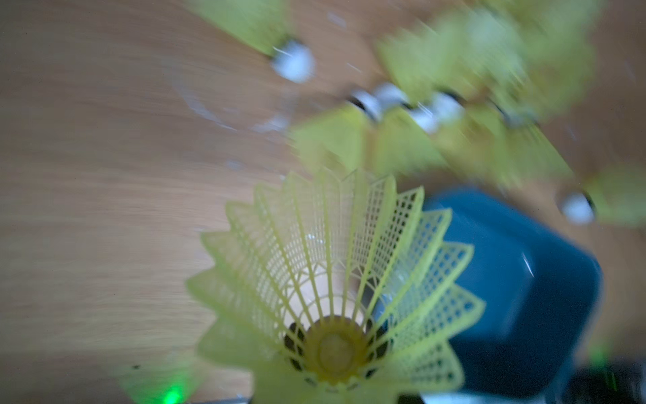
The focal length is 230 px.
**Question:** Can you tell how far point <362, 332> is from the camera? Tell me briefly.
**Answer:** The estimated depth of point <362, 332> from the camera is 0.083 m.

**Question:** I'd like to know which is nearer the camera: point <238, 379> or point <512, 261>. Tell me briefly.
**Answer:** Between point <238, 379> and point <512, 261>, the one more in the foreground is point <238, 379>.

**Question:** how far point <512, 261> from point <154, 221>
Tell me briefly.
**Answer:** A string stretched from point <512, 261> to point <154, 221> would measure 0.393 m.

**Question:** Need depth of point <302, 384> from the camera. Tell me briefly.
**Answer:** The depth of point <302, 384> is 0.074 m.

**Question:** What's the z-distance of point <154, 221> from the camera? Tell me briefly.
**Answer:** The camera sees point <154, 221> at a depth of 0.193 m.

